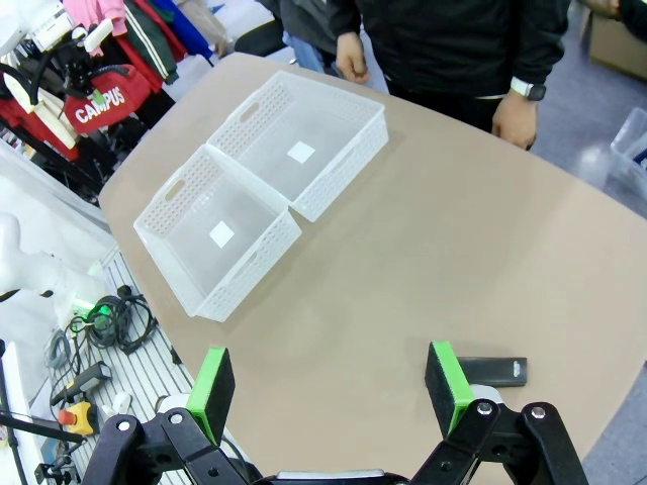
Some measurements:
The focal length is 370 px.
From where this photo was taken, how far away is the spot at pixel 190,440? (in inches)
3.3 inches.
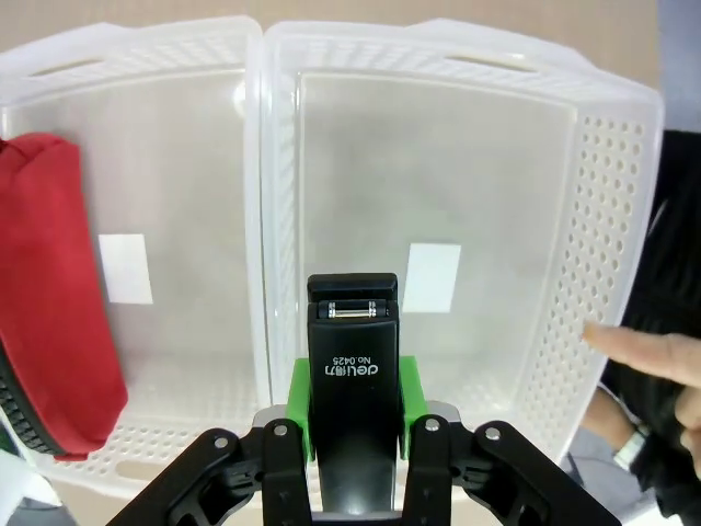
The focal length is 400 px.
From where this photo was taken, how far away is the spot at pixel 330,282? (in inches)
5.0 inches.
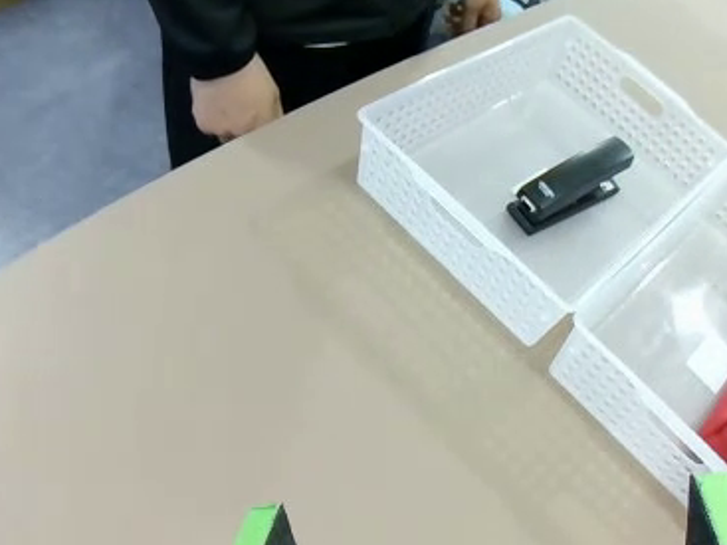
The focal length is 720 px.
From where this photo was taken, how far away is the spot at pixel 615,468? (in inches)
18.8 inches.
